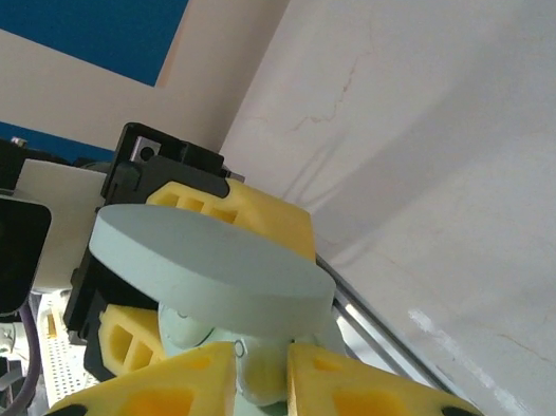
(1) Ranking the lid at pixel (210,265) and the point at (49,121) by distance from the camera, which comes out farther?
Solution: The point at (49,121) is further.
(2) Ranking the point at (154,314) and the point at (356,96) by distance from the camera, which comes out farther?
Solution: The point at (356,96) is further.
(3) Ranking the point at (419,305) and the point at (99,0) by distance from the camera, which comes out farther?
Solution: The point at (99,0) is further.
